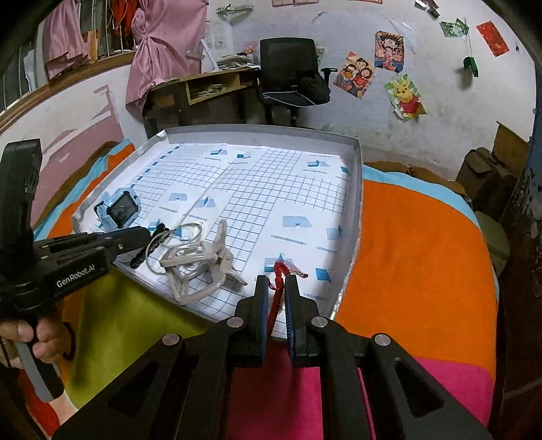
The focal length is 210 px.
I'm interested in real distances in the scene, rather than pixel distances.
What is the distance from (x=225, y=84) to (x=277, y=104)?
375mm

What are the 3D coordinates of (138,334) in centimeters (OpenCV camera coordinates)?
(-13.1, 10.3, 15.2)

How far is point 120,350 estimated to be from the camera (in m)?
0.15

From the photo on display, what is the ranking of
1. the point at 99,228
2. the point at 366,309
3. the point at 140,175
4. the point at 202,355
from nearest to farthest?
the point at 202,355, the point at 366,309, the point at 99,228, the point at 140,175

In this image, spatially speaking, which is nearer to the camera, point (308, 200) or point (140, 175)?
point (308, 200)

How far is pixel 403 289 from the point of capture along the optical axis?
14.8cm

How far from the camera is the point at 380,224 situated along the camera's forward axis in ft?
0.63

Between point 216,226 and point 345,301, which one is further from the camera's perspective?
point 216,226

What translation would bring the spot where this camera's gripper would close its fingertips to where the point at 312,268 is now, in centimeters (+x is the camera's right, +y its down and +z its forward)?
(3.0, -0.5, 2.9)

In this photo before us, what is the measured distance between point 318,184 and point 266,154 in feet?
0.31

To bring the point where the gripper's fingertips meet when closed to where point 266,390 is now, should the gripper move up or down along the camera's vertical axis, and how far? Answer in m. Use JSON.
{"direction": "down", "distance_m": 0.082}

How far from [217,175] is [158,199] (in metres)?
0.08

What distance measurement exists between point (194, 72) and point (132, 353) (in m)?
1.67

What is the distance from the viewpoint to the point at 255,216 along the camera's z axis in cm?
20.0

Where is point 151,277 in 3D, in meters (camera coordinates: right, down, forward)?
(-0.109, 0.044, 0.160)

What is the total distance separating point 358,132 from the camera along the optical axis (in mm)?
1661

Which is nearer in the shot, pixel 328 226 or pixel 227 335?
pixel 227 335

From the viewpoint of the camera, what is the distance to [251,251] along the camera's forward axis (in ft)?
0.57

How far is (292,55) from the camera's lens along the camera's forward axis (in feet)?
4.00

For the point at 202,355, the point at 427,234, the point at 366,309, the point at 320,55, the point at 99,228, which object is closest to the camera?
the point at 202,355

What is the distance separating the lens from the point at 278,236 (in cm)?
18.2

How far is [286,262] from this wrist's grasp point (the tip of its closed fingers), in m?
0.04

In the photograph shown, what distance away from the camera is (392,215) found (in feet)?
0.65

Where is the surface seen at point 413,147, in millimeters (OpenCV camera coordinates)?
(1307, -755, 1504)

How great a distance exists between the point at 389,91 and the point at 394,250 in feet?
6.04

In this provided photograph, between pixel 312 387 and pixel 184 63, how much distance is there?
165.9 cm

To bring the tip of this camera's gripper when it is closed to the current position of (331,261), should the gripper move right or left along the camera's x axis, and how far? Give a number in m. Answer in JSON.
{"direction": "right", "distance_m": 0.046}
